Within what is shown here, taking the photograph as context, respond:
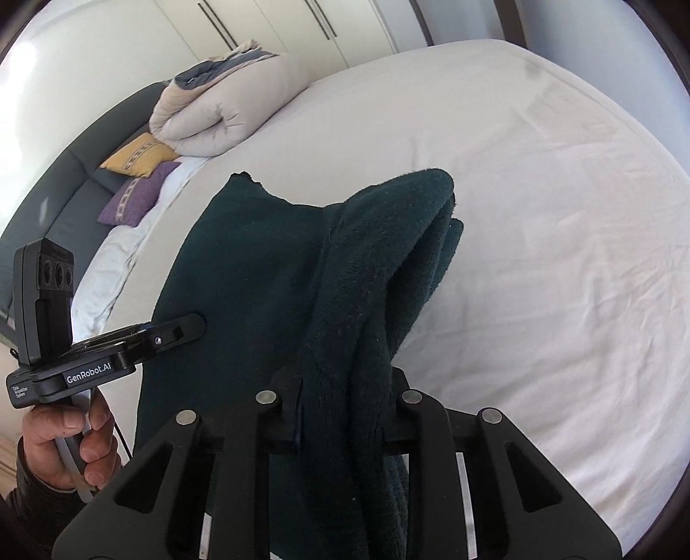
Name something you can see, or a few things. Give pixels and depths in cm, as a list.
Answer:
- yellow pillow (138, 160): 107.6 cm

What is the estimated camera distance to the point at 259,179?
0.621 meters

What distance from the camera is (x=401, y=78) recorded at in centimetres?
71.1

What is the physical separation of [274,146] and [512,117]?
670 mm

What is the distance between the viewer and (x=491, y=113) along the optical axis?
38.3 cm

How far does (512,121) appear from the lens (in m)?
0.343

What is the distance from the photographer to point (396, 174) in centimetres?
38.5

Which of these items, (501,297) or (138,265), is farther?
(138,265)

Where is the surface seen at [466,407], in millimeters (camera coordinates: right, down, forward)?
(102, 101, 174)

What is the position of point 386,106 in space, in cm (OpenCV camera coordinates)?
(12.8, -45.1, 58.0)

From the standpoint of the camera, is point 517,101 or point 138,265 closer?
point 517,101

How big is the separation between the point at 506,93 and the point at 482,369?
0.619 metres

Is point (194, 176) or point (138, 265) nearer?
point (138, 265)

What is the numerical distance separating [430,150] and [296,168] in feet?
0.996

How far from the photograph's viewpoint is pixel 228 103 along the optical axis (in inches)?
31.24

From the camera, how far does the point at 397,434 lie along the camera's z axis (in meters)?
0.067

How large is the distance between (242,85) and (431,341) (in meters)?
1.157

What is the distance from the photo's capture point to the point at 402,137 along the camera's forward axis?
44.6 centimetres
